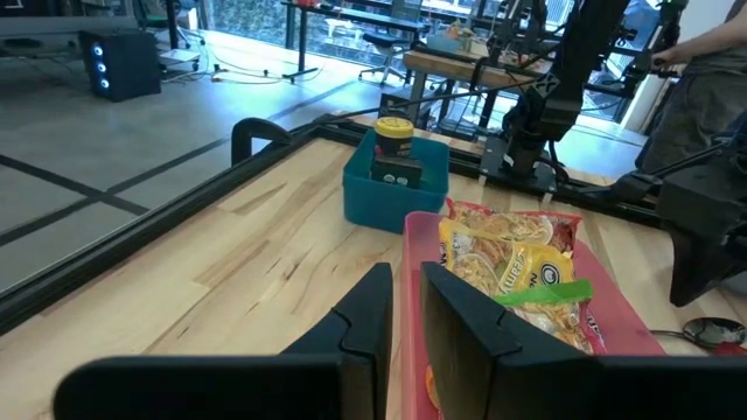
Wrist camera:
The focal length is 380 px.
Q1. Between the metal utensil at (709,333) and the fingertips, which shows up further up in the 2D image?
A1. the fingertips

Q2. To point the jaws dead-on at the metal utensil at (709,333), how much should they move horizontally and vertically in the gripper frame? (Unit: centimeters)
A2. right: 32.3 cm; down: 18.5 cm

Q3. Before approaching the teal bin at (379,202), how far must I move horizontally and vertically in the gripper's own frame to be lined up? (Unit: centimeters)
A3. left: 0.7 cm; down: 8.5 cm

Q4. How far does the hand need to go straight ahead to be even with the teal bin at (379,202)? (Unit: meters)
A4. 0.330 m

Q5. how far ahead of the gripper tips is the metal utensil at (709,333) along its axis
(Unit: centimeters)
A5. 21.6 cm

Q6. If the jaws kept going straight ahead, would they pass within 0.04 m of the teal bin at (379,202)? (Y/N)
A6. N

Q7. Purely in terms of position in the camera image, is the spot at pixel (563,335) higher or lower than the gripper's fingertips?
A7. lower

